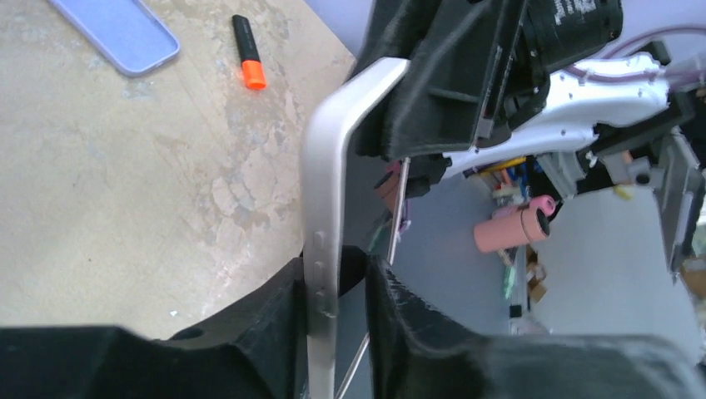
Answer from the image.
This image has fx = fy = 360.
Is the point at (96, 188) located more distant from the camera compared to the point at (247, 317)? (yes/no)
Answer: yes
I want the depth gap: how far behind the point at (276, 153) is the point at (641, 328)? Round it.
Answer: 166 cm
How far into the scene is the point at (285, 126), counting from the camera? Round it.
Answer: 49 cm
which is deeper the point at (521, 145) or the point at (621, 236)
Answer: the point at (621, 236)
